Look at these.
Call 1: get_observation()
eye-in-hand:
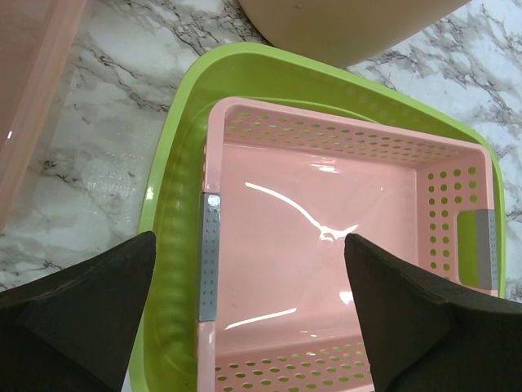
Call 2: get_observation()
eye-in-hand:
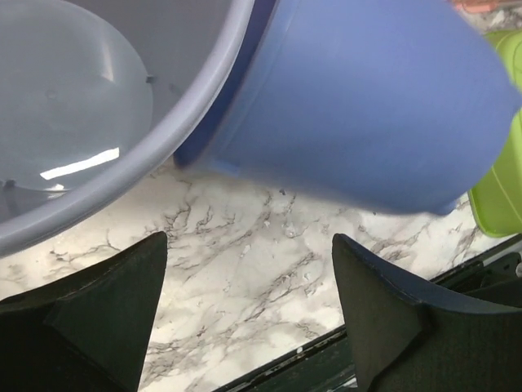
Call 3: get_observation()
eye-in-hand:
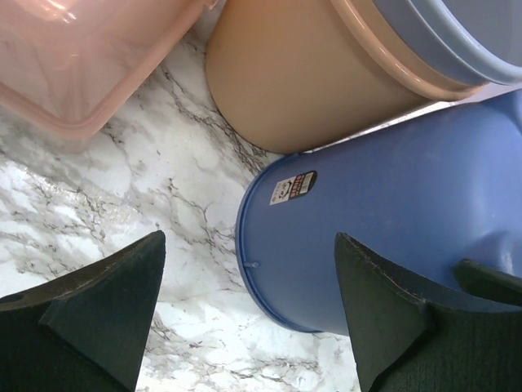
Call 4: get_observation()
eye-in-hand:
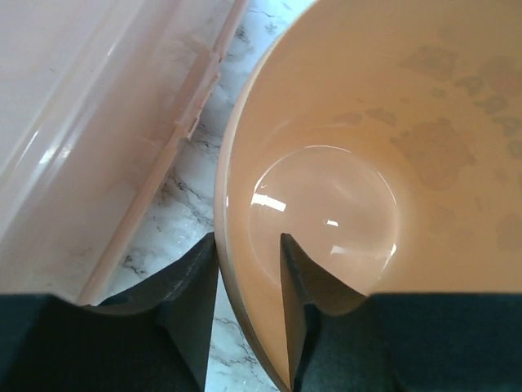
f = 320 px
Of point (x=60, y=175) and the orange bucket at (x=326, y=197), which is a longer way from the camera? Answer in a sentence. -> The orange bucket at (x=326, y=197), it's more distant.
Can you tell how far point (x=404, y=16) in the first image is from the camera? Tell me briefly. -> 24.4cm.
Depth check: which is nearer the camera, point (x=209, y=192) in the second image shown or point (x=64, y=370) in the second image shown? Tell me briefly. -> Point (x=64, y=370) in the second image shown, I think.
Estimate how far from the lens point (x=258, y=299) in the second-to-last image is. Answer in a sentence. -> It's roughly 36.8cm from the lens.
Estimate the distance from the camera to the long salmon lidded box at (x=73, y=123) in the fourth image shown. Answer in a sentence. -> The camera is 15.0cm from the long salmon lidded box at (x=73, y=123) in the fourth image shown.
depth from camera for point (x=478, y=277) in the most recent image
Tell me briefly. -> 20.3cm from the camera.
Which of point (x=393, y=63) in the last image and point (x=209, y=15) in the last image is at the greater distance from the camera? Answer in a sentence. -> Point (x=209, y=15) in the last image is deeper.
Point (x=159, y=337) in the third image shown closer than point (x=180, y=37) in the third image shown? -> no
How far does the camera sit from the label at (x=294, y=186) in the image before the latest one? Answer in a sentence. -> The camera is 32.4cm from the label at (x=294, y=186) in the image before the latest one.
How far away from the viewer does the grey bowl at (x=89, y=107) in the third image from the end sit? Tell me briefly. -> 33.4cm.
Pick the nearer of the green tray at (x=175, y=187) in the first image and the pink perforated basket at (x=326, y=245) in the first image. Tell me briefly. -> Closer: the green tray
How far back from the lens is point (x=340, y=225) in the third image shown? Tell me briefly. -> Roughly 25.6cm.
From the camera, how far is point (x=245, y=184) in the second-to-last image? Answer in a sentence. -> I'd say 41.1cm.
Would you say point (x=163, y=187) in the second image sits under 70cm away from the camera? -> yes
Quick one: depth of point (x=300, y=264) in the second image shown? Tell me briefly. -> Roughly 43.1cm from the viewpoint.
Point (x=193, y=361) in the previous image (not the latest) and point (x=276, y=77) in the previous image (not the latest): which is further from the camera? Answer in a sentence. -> Point (x=193, y=361) in the previous image (not the latest), it's more distant.
